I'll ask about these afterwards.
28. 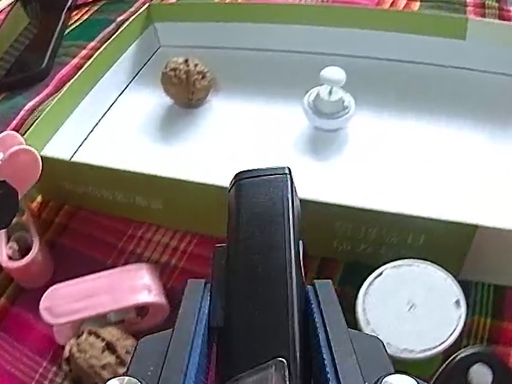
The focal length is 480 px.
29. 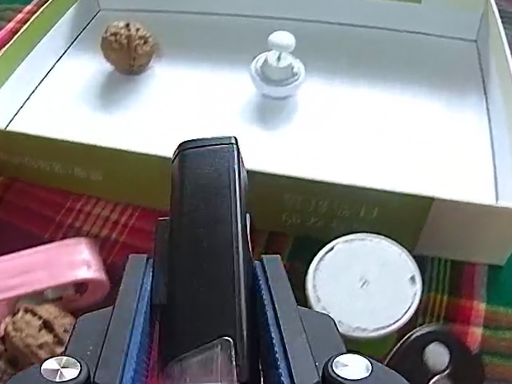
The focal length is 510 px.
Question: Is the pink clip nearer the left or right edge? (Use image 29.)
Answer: Left

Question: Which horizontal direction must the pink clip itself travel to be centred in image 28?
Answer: Right

